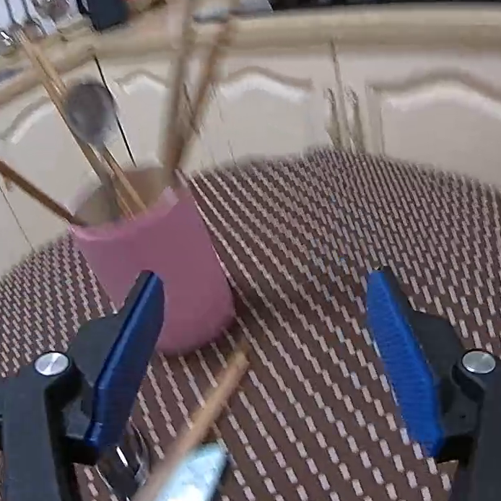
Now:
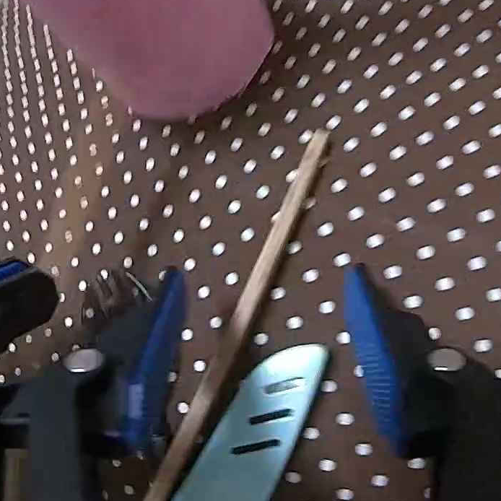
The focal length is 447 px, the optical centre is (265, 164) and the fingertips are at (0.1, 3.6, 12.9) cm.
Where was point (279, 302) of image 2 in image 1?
[215, 436]
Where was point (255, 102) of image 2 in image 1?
[218, 348]
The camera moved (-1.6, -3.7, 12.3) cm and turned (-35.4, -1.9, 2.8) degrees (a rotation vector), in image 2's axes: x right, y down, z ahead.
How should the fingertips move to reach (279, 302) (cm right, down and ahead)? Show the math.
In image 1: (215, 436)
Lens distortion: too large to triangulate
Depth ≈ 14.1 cm
Right of the camera ≈ 0.5 cm
Down from the camera ≈ 4.5 cm
Offset = (right, down, depth) − fingertips = (0.5, 4.5, 14.1) − (0.1, 3.6, 12.9) = (0.4, 0.9, 1.2) cm
Would closing now pinch that exact spot? maybe
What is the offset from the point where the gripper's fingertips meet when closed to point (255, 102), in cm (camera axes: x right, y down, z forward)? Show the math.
In image 1: (218, 348)
Lens distortion: too large to triangulate
Depth ≈ 17.9 cm
Right of the camera = (x − centre x) × depth ÷ focal length = (255 − 265) × 17.9 ÷ 447 = -0.4 cm
Down from the camera = (y − centre y) × depth ÷ focal length = (102 − 164) × 17.9 ÷ 447 = -2.5 cm
Offset = (right, down, depth) − fingertips = (-0.4, -2.5, 17.9) − (0.1, 3.6, 12.9) = (-0.5, -6.1, 5.0) cm
Would closing now pinch that exact spot? no
